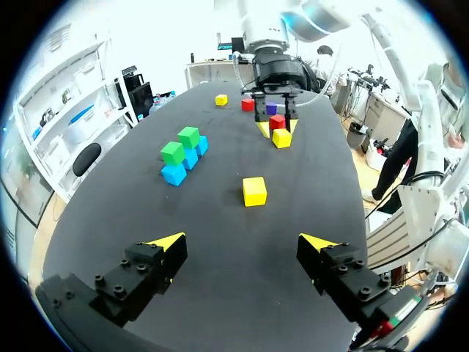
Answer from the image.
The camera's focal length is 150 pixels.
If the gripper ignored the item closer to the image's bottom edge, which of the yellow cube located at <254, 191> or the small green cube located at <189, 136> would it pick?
the small green cube
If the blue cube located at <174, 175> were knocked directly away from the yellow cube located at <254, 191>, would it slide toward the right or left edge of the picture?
left
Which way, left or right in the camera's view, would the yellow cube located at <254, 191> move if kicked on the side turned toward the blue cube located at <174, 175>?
right
